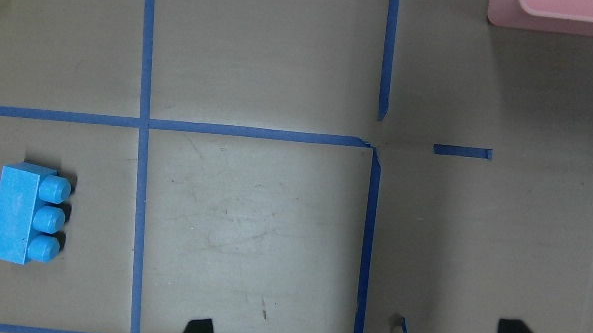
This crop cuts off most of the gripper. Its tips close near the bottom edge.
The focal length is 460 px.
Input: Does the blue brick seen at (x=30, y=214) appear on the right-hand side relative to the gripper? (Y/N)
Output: N
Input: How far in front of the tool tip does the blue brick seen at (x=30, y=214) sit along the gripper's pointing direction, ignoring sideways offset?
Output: 26 cm
